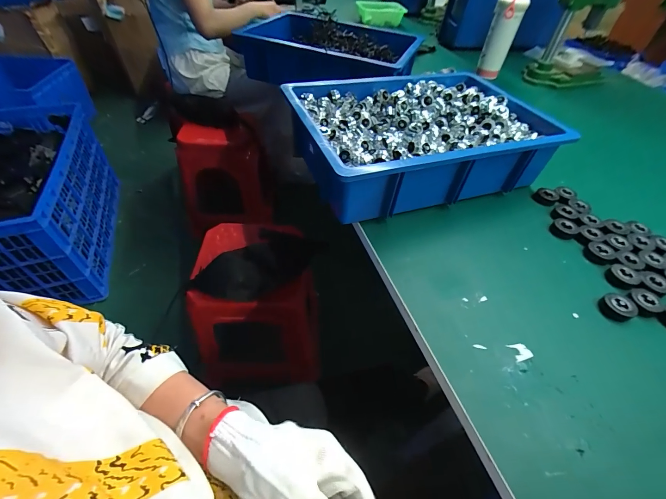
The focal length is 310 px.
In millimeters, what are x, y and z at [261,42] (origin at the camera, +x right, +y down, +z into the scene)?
(-201, -582, 870)

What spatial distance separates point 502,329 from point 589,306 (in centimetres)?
15.1

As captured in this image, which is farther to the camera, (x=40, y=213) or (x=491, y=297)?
(x=40, y=213)

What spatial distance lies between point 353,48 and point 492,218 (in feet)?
2.293

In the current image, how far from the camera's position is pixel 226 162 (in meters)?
1.302

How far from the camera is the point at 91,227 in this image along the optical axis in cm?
137.3

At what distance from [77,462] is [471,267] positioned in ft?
1.536

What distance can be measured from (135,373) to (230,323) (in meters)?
0.469

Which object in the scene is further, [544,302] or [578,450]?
[544,302]

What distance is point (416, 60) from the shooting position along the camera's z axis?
1328 millimetres

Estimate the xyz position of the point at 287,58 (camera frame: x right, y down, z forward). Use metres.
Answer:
(-0.126, -0.530, 0.860)

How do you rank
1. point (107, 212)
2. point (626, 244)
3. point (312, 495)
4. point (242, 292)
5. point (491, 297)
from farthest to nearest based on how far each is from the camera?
point (107, 212) > point (242, 292) > point (626, 244) > point (491, 297) > point (312, 495)

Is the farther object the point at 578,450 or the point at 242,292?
the point at 242,292

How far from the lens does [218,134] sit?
1422 millimetres

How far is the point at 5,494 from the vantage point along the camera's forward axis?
15.1cm

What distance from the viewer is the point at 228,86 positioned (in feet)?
5.061

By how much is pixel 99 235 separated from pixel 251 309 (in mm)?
1136

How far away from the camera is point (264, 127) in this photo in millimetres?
1490

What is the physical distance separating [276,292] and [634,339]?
601mm

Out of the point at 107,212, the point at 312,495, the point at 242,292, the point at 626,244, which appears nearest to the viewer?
the point at 312,495

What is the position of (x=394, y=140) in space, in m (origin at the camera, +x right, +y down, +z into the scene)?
(0.101, -0.178, 0.510)

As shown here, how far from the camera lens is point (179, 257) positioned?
1.642 metres

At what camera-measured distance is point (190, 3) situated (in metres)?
1.530
